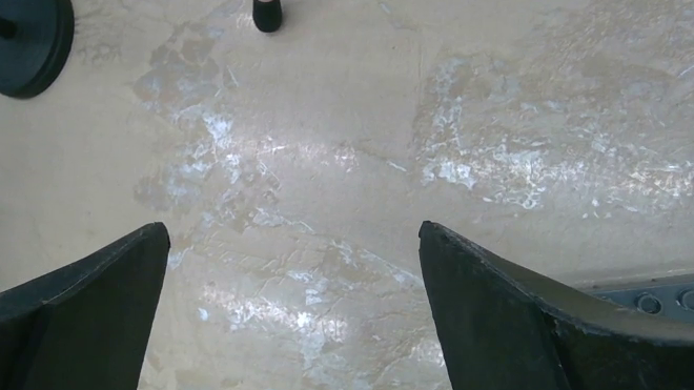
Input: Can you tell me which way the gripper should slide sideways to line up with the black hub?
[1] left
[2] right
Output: [1] left
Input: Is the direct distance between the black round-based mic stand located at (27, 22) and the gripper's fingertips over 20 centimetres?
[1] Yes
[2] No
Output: [1] Yes
